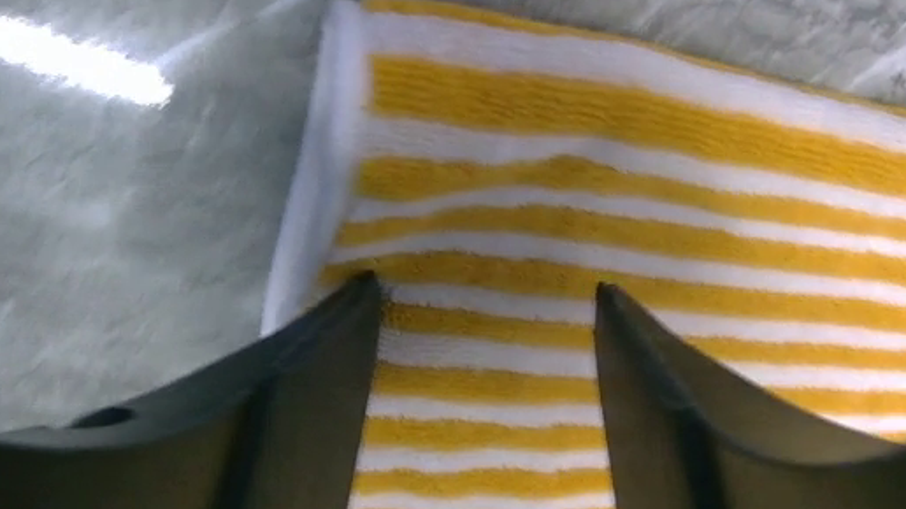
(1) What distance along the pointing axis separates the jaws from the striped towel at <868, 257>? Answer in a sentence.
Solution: Depth-wise, along the approach, the striped towel at <868, 257> lies in front of the fingers by 2.9 centimetres.
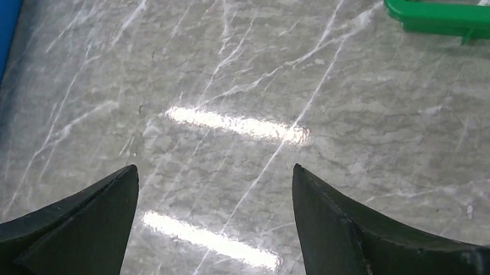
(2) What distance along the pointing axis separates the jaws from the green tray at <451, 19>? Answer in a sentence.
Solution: Depth-wise, along the approach, the green tray at <451, 19> lies in front of the fingers by 12.6 centimetres.
